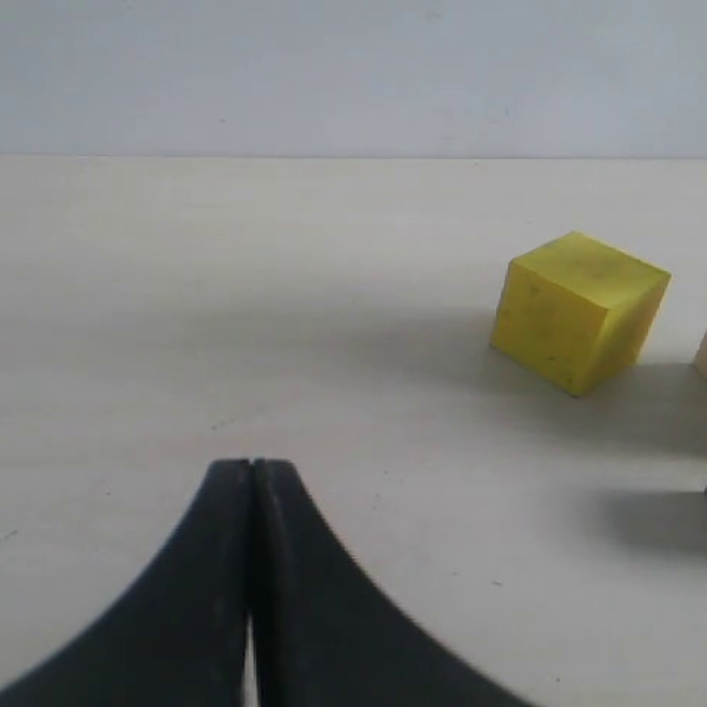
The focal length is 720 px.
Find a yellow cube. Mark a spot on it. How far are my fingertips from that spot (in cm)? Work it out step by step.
Where the fingertips would meet: pixel (260, 513), depth ≈ 12.0 cm
Yellow cube: pixel (579, 302), depth ≈ 37.4 cm
Ahead = object depth - fingertip depth = 37.4 - 12.0 = 25.4 cm
Right of the fingertips ≈ 16.7 cm
Down from the fingertips ≈ -4.1 cm
Straight-line distance = √(ahead² + right² + down²) = √(25.4² + 16.7² + (-4.1)²) = 30.7 cm
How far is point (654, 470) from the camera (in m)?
0.357
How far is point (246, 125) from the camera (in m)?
0.650
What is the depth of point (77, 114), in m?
0.645
